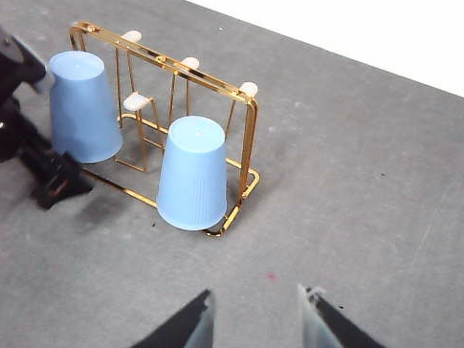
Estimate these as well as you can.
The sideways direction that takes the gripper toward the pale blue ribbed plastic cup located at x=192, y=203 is left.
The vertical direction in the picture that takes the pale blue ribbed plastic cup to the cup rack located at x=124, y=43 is up.
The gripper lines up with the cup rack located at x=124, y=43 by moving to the left.
